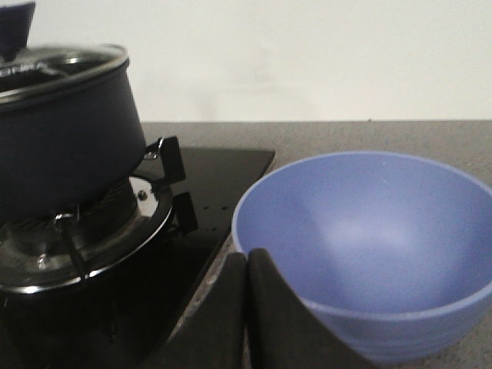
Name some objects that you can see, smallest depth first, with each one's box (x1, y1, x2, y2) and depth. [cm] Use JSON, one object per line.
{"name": "black cooking pot", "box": [0, 4, 145, 222], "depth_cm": 25.9}
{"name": "blue plastic bowl", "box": [232, 151, 492, 364], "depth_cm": 26.1}

